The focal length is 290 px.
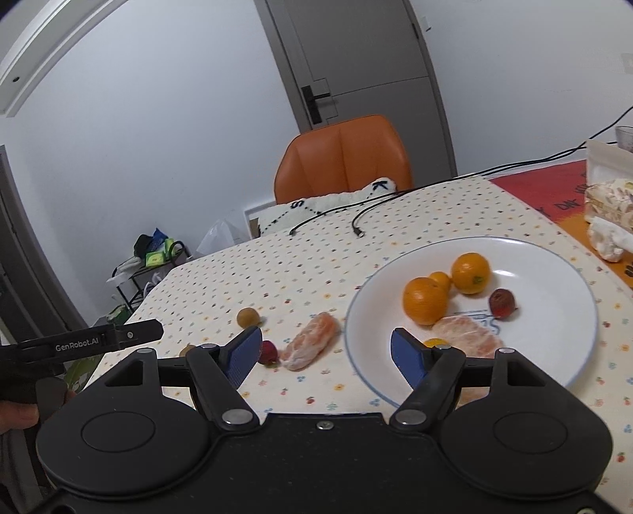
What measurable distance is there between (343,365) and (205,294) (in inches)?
11.76

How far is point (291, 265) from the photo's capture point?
1.459 ft

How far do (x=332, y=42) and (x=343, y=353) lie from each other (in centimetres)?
172.4

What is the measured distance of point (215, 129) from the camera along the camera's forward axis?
157.5cm

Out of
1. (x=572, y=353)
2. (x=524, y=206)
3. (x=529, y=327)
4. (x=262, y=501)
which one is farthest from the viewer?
(x=524, y=206)

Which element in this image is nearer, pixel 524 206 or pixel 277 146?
pixel 524 206

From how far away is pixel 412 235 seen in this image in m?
0.409

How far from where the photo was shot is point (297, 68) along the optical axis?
1420mm

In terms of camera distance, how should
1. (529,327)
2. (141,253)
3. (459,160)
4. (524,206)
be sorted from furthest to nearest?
(141,253), (459,160), (524,206), (529,327)

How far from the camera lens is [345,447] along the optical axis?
4.9 cm

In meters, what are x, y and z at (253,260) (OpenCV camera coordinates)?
(-0.126, -0.002, 0.509)

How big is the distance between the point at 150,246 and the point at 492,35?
2.225 meters

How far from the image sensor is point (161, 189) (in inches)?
67.81

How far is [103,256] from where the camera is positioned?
1.920 metres

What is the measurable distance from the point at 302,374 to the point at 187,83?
6.112ft

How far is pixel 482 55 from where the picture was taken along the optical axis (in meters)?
0.896

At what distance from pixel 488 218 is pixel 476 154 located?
123.4 centimetres

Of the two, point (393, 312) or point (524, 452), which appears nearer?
point (524, 452)

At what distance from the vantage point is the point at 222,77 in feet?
4.687

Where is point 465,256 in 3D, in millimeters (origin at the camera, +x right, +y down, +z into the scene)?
(129, -5, 253)

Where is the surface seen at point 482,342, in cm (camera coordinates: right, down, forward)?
(11.2, 5.7, 18.5)

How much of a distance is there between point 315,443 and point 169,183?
202.7 cm

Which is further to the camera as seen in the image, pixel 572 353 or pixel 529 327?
pixel 529 327
